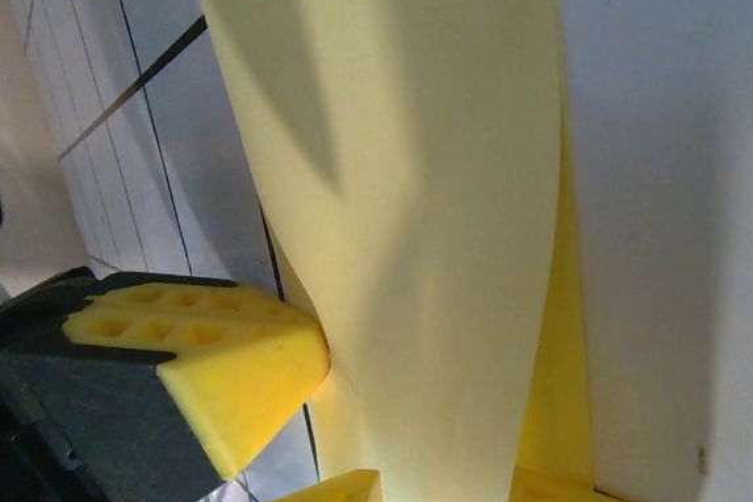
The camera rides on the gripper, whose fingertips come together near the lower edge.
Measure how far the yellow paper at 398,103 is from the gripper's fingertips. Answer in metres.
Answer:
~0.070 metres
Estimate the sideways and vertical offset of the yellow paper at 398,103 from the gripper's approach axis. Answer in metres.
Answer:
left by 0.006 metres and up by 0.063 metres
